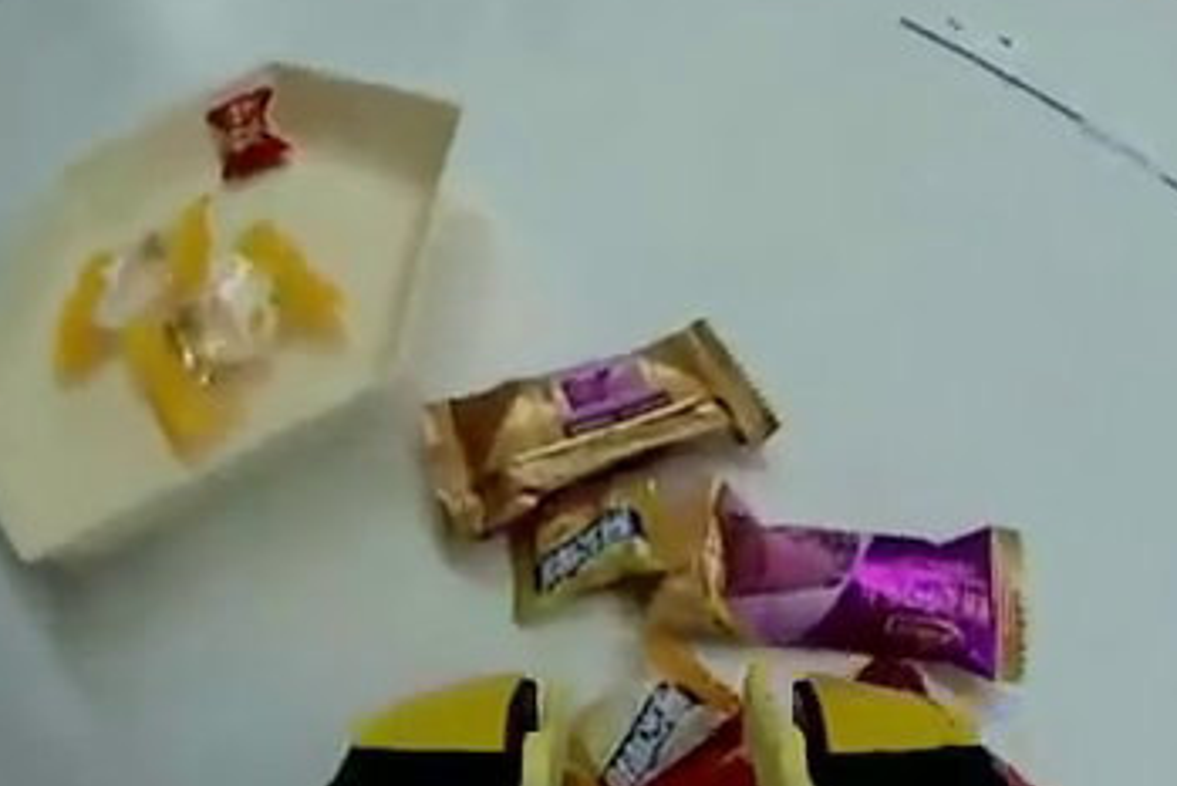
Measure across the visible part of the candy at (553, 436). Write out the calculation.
Physical span: about 8.4 cm
Endpoints: (429, 478), (742, 374)
Apparent span = sqrt((742 - 429)^2 + (478 - 374)^2) = 330 px
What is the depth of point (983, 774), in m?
0.072
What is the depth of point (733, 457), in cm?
18.5
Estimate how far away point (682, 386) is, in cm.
17.7
